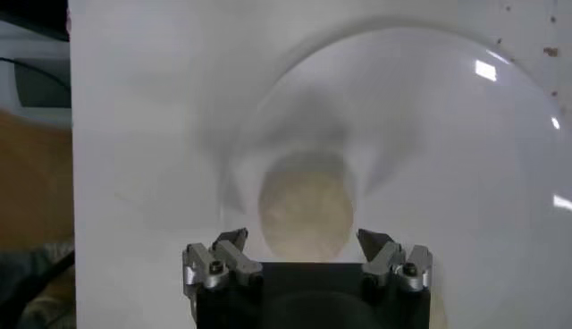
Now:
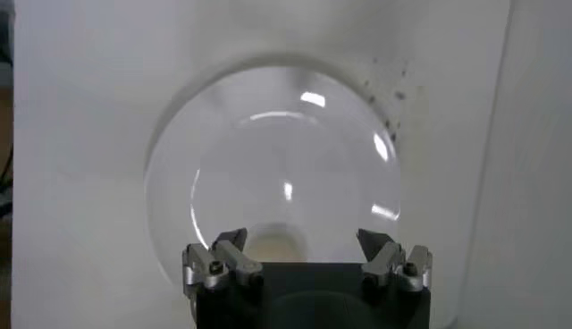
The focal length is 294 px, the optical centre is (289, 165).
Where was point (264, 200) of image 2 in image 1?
[374, 217]
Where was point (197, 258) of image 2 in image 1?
on the gripper
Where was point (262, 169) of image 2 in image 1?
[368, 174]
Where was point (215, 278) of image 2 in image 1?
on the gripper
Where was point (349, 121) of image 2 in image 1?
[485, 94]
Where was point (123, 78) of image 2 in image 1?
[187, 77]
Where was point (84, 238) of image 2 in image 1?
[153, 281]
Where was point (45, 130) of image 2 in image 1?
[104, 151]
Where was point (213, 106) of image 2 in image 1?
[299, 96]
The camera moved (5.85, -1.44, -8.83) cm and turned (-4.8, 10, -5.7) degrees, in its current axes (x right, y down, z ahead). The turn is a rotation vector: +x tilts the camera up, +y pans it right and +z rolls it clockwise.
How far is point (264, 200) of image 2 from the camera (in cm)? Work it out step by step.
Match in image 1: (374, 217)
Lens distortion: small
Corrected for the turn = (374, 217) rotated by (4.8, -10, 5.7) degrees = (316, 196)
Shift in x = 316 - 264 = 52 px
Pixels from centre = 316 - 289 = 27 px
Depth = (focal length * move right - pixels from centre * move ahead) / shift = (294 * 5.85 - 27 * (-8.83)) / 52 = (1719.9 - (-238.41)) / 52 = 1958.31 / 52 = 37.7 cm
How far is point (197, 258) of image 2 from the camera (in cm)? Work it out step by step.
Match in image 1: it moves with the camera, so can't triangulate
Depth: about 15.9 cm
